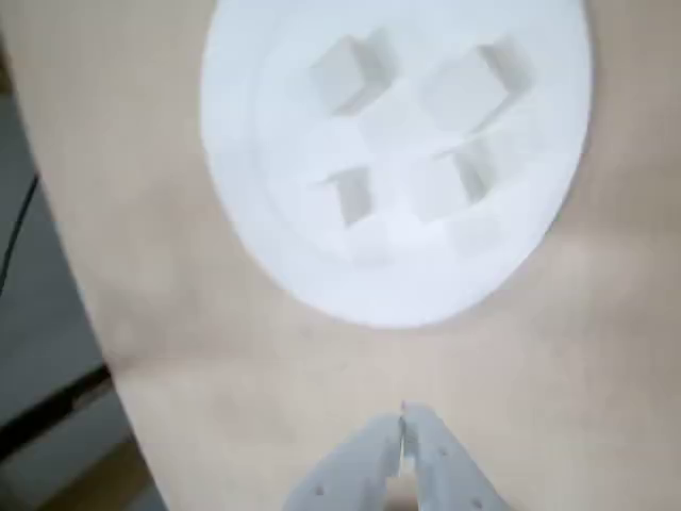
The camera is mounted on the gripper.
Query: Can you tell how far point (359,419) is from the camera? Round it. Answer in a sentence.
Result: Point (359,419) sits 26 centimetres from the camera.
